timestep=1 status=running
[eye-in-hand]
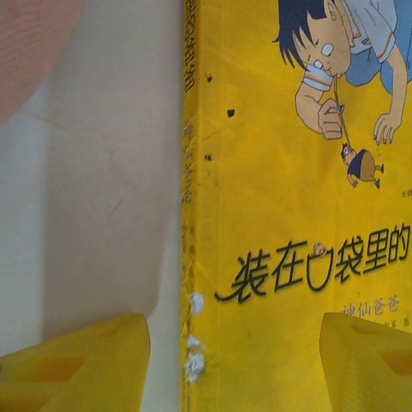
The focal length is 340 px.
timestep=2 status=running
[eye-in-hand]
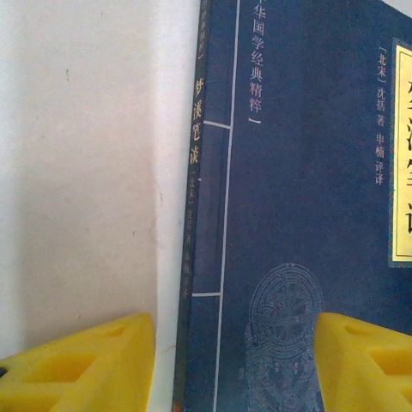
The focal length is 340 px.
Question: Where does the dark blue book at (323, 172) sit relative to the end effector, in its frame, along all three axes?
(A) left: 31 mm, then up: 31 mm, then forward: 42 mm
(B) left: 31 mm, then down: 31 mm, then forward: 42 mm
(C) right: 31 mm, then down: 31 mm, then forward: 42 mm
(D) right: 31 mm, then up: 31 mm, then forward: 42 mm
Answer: (D) right: 31 mm, then up: 31 mm, then forward: 42 mm

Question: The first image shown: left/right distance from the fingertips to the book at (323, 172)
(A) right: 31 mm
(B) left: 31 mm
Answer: (A) right: 31 mm

